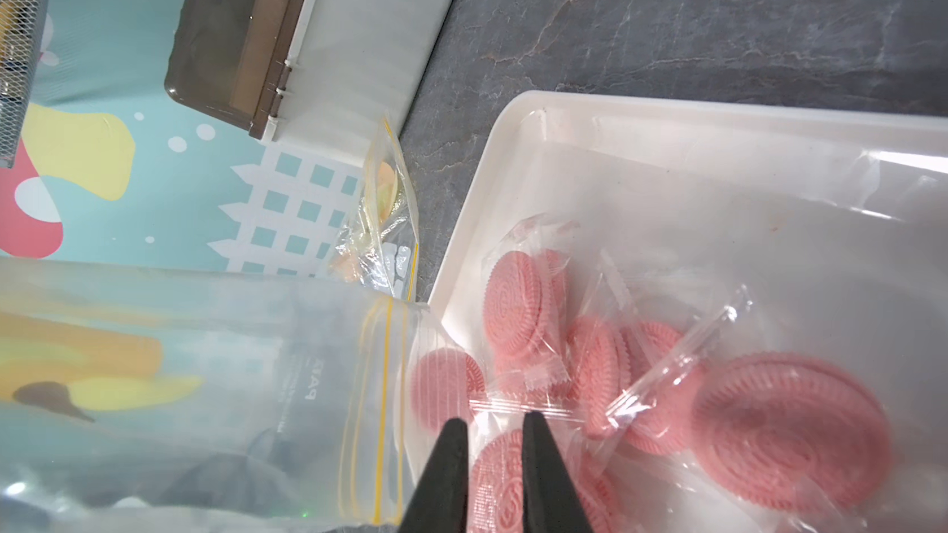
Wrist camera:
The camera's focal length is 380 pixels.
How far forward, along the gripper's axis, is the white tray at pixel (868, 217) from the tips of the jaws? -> about 4.0 cm
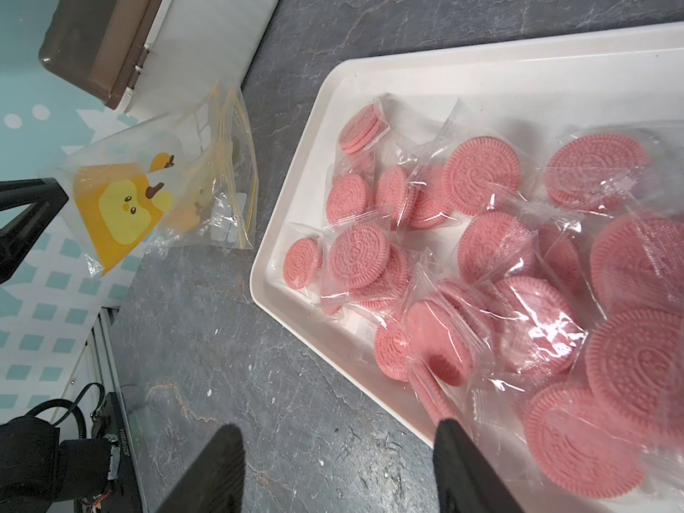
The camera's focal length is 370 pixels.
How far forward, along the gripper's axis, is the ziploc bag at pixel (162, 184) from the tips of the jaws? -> about 30.4 cm
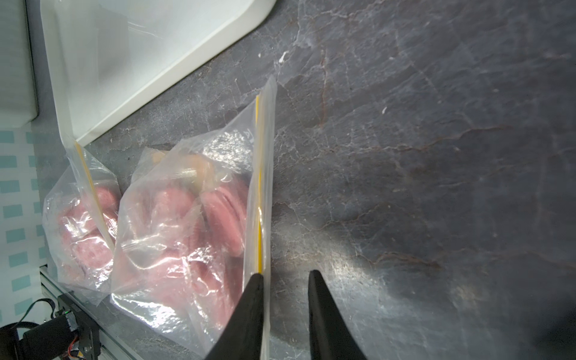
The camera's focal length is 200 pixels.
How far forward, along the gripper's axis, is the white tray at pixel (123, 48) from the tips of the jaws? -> about 20.3 cm
